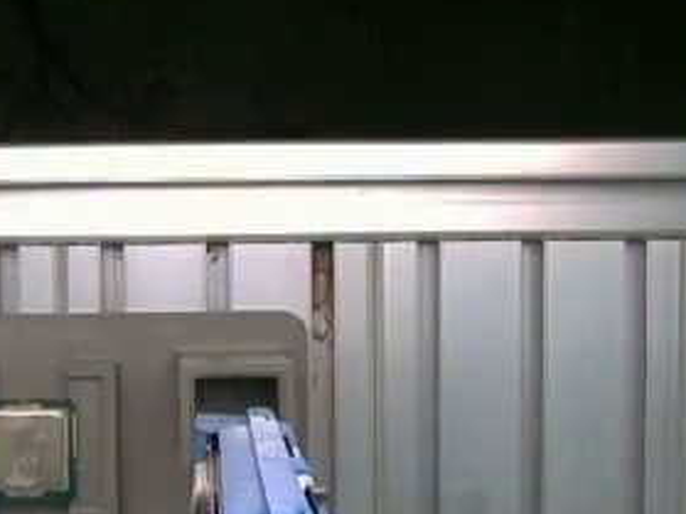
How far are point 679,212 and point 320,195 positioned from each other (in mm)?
137

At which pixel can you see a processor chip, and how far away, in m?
(23, 453), 0.336 m

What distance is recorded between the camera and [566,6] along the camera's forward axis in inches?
49.34

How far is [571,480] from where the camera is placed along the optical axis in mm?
388

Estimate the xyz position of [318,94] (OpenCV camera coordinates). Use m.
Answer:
(-0.033, -0.199, 1.209)

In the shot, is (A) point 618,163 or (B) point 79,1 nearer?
(A) point 618,163

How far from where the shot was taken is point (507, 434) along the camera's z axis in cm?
38.4

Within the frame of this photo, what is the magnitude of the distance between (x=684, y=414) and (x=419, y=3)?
912mm

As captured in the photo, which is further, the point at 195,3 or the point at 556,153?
the point at 195,3

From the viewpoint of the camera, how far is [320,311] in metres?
0.381

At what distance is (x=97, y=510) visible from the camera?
34.2 cm

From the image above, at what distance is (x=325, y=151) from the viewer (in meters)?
0.371

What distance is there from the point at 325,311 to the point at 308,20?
0.881m

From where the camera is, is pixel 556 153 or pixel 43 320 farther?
pixel 556 153

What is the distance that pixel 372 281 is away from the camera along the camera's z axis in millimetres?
377

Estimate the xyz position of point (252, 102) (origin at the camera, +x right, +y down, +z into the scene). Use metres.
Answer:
(-0.114, -0.190, 1.197)

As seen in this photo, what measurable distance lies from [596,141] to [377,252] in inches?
3.66

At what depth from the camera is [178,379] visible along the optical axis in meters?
0.335
